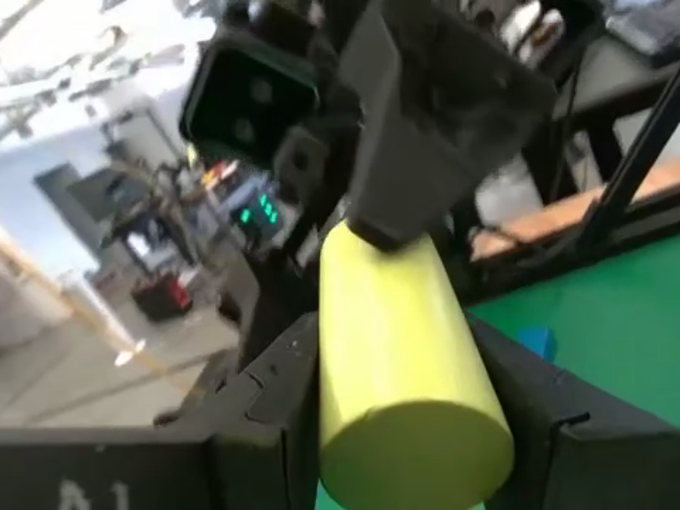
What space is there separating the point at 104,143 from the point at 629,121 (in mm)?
4281

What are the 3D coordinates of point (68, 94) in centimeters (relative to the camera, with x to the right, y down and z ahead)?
(-230.8, -136.8, 389.9)

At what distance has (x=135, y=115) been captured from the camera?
4134 millimetres

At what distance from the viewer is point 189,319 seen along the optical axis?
157.88 inches

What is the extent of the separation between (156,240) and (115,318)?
0.793 metres

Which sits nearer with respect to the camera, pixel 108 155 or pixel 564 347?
pixel 564 347

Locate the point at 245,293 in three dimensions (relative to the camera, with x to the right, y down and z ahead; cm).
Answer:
(-3.8, 1.6, 18.4)

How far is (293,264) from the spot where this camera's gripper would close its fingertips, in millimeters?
98

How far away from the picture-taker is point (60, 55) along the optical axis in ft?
12.510

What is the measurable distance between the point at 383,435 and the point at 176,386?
10.233ft

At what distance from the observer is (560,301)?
44.6 centimetres

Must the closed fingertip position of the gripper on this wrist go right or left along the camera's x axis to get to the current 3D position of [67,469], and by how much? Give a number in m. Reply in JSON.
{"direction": "left", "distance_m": 0.032}

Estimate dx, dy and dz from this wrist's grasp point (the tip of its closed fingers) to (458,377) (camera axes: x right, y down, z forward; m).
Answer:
(0.007, -0.001, -0.040)

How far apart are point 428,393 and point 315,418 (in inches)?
0.95

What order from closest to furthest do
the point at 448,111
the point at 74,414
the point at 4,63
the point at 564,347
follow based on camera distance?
the point at 448,111 < the point at 564,347 < the point at 74,414 < the point at 4,63

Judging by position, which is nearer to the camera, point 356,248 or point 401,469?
point 401,469

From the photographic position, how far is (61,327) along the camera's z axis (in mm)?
4705

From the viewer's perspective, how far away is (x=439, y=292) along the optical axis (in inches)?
3.59

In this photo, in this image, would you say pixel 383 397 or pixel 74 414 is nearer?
pixel 383 397

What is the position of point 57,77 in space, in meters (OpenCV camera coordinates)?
(-2.367, -1.488, 3.837)

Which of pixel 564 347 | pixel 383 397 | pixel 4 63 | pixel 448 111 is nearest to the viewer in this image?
pixel 383 397

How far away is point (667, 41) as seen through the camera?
66.8 cm

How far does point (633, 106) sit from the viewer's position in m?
0.704

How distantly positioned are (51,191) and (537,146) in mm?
4269

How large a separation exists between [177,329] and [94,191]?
4.748ft

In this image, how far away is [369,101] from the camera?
12.4cm

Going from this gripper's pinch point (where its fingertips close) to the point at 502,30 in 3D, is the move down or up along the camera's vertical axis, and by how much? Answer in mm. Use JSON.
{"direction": "up", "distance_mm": 92}
